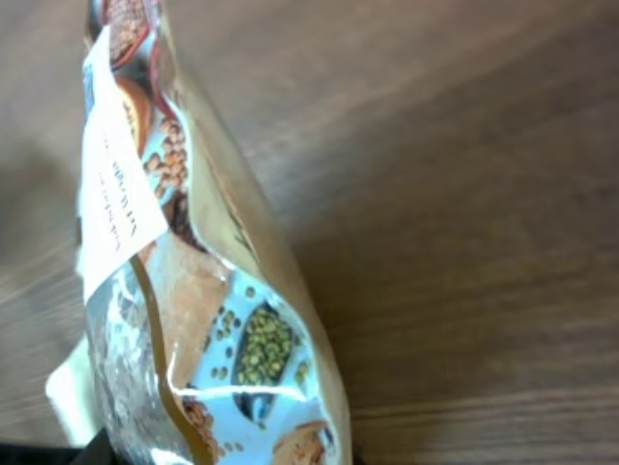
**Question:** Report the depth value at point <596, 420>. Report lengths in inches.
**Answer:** About 5 inches.

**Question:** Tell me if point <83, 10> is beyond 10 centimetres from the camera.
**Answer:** Yes.

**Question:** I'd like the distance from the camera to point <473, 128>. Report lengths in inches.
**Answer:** About 6 inches.

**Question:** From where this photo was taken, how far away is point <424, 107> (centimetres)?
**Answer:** About 16 centimetres.

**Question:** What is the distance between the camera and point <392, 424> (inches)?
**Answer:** About 6 inches.

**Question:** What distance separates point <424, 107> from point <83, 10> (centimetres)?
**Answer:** About 19 centimetres.

